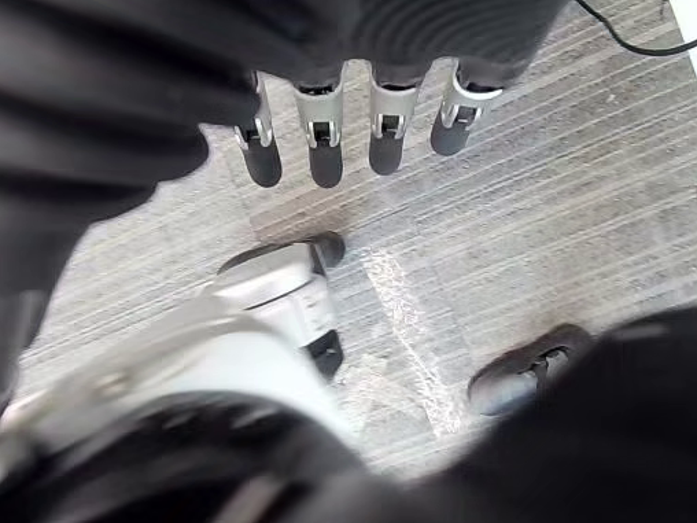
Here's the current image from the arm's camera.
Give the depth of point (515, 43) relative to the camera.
Its depth is about 3.1 inches.

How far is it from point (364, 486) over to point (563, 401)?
1.9 inches

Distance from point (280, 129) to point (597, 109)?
18.1 inches or so.

